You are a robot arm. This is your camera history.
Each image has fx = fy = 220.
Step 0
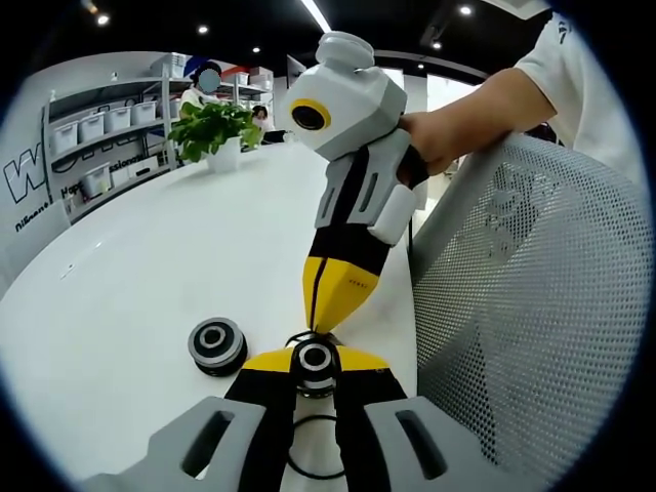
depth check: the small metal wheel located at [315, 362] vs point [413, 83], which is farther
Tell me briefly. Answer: That would be point [413, 83].
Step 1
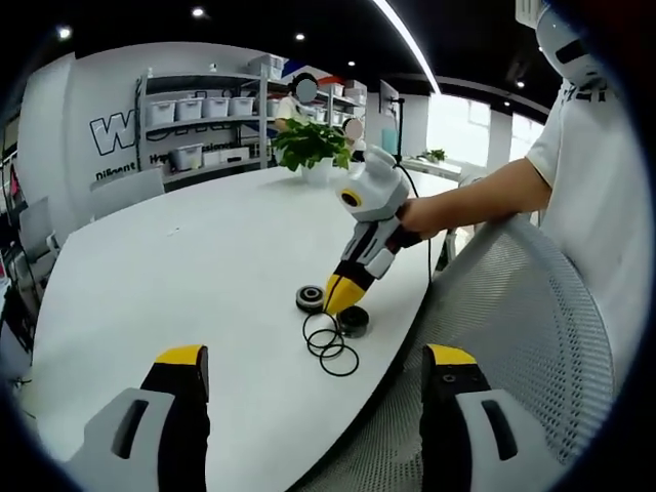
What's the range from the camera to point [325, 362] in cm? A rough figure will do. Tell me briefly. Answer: Approximately 22cm.
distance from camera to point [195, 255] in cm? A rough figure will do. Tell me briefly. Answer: Its depth is about 40cm.
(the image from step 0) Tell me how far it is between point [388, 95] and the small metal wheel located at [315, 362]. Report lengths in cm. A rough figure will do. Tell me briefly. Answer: About 17cm.
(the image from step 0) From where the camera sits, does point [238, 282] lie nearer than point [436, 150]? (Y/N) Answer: N.
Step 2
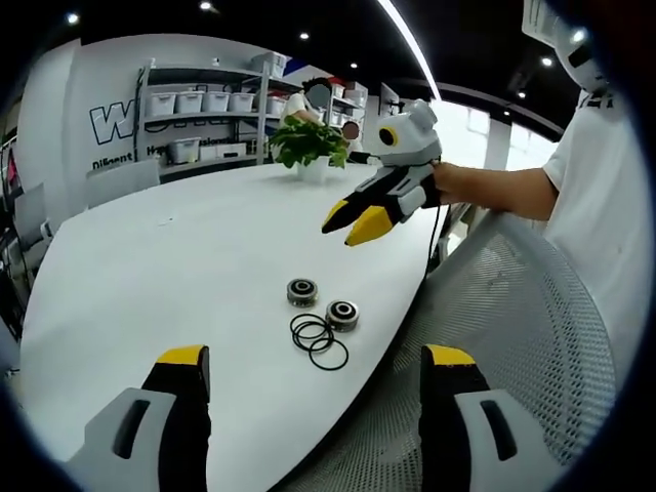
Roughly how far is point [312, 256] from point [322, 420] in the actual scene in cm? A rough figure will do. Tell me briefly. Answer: It's about 29cm.
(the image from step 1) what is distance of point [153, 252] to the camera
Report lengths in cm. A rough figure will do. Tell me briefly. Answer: 39cm, roughly.
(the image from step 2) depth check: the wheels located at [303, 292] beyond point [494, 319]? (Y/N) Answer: Y.
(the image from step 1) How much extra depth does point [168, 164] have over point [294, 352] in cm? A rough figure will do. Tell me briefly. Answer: Roughly 176cm.
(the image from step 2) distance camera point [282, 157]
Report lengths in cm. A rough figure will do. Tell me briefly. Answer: Looks like 90cm.
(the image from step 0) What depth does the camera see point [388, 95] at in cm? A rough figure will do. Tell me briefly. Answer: 11cm from the camera.
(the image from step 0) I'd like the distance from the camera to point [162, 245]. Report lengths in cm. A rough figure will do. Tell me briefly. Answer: I'd estimate 27cm.
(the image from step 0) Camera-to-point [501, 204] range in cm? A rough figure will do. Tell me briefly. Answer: Approximately 15cm.
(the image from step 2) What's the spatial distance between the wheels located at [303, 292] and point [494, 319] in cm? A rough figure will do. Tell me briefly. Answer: Looks like 23cm.
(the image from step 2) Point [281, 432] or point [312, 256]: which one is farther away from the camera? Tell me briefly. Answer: Point [312, 256] lies farther out.
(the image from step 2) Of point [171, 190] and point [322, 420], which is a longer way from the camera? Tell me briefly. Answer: Point [171, 190] is further.
